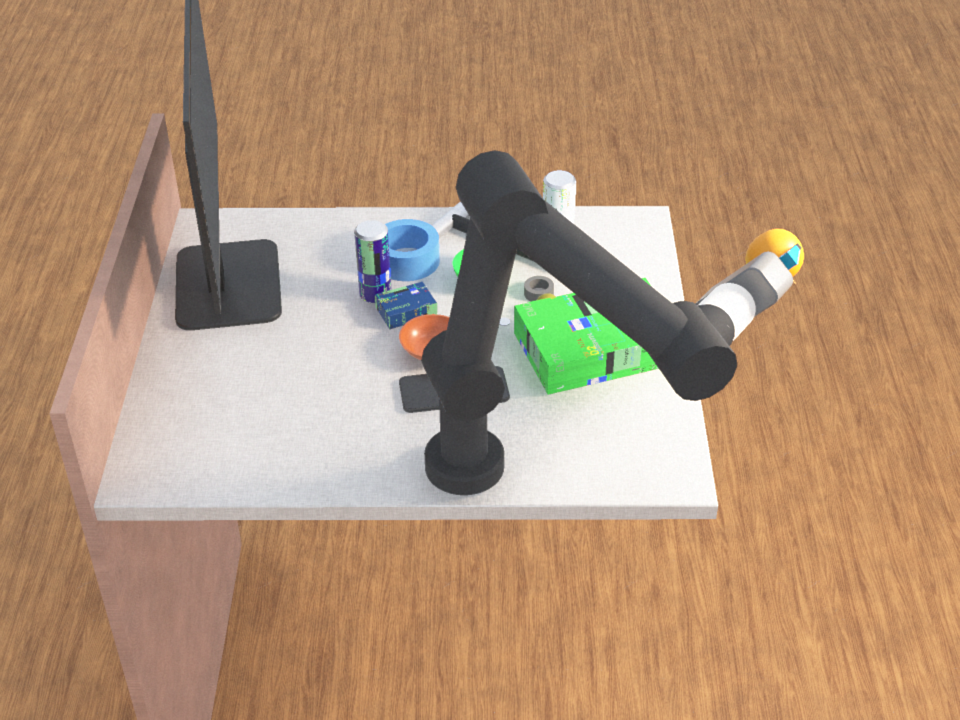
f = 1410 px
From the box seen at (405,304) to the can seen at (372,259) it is 9 cm.
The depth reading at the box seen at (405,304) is 225 cm.
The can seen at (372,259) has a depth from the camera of 223 cm.
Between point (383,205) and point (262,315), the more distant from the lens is point (383,205).
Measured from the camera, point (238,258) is 238 cm away.
